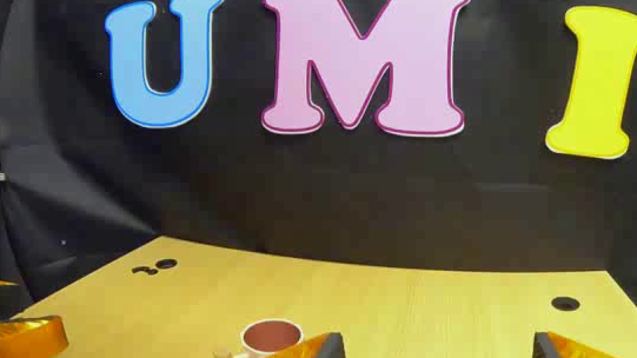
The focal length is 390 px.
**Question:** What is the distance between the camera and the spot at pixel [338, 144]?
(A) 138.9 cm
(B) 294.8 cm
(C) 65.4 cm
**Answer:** C

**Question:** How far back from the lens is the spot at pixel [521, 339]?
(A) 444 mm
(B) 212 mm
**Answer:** A

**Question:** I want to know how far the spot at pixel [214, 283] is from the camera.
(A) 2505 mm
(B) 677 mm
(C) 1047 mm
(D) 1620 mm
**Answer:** B

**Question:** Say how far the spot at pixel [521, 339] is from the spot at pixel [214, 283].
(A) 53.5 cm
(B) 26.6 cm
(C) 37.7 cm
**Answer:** A

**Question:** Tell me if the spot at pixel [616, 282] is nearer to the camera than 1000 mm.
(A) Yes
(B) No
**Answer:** A

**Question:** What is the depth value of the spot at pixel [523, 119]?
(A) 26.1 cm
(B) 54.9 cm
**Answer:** B

